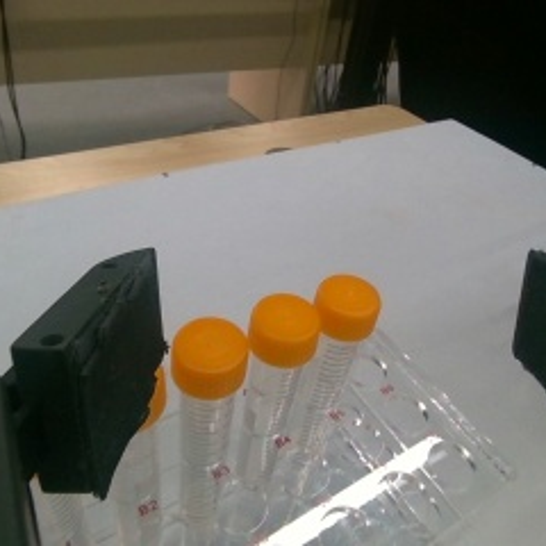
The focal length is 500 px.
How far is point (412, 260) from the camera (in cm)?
38.7
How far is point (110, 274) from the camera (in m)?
0.082
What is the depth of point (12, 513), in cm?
4.3
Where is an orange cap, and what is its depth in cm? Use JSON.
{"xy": [210, 346], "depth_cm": 13.2}
